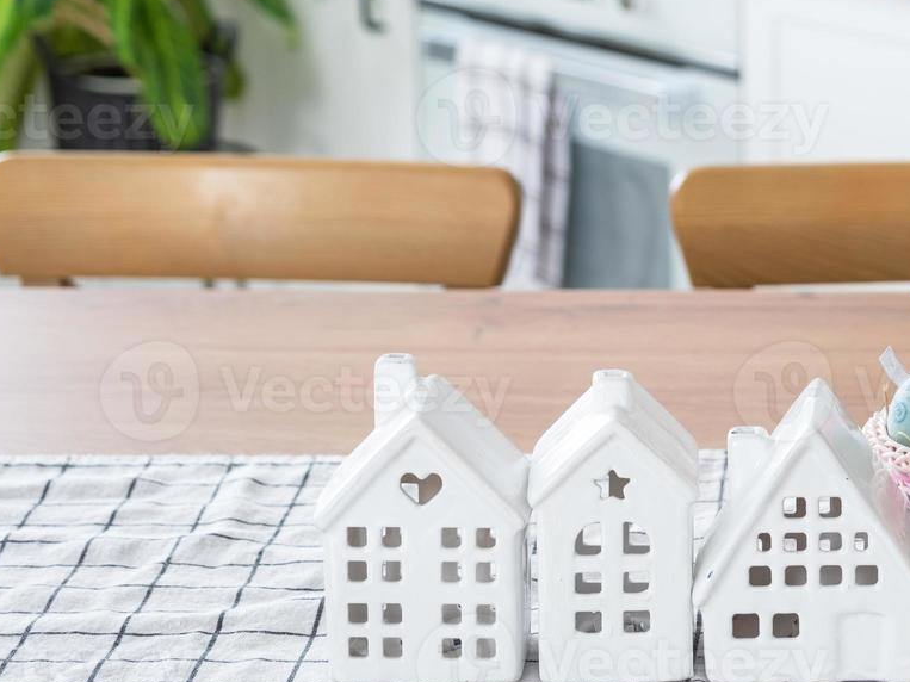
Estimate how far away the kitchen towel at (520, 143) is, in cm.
375.1
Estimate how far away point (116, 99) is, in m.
3.990
